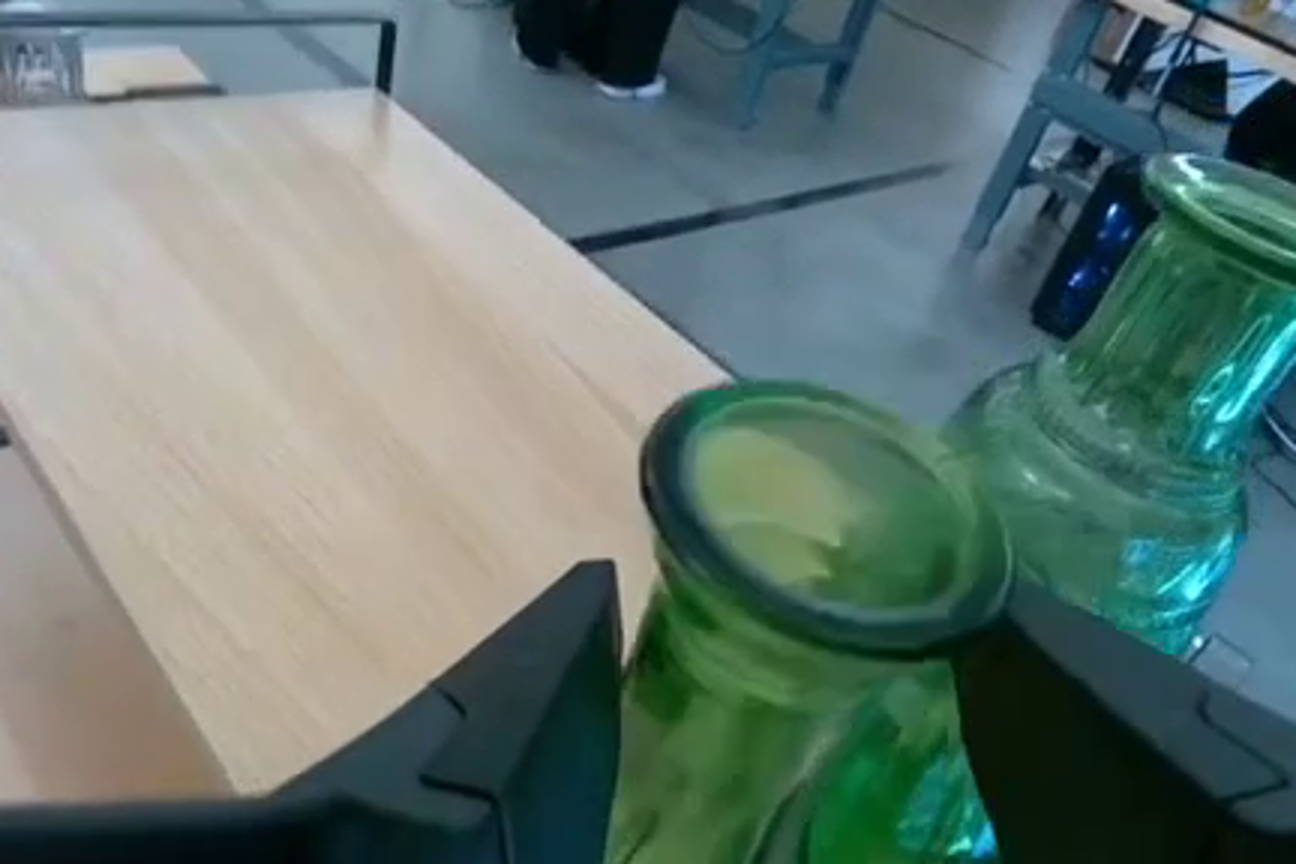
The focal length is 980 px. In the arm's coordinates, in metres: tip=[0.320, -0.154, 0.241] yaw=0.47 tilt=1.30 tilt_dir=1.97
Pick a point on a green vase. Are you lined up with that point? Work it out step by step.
Green vase: at (811, 523)
Going straight down, the gripper lands at: (776, 615)
Error right in the image ≈ -0.002 m
Error up in the image ≈ -0.004 m
Image right, in the arm's axes = (cos(yaw), sin(yaw)) = (cos(0.47), sin(0.47)) = (0.892, 0.453)
Image up, in the arm's axes = (-sin(yaw), cos(yaw)) = (-0.453, 0.892)
Move = error right × image right + error up × image up = -0.002 × (0.892, 0.453) + (-0.004) × (-0.453, 0.892) = (0.000, -0.004) m
New position = tip + move = (0.320, -0.154) + (0.000, -0.004) = (0.320, -0.158) m
Length of the move = √(0.000² + (-0.004)²) = 0.004 m
Lined up (within 0.02 m)? 0.004 < 0.02, so yes
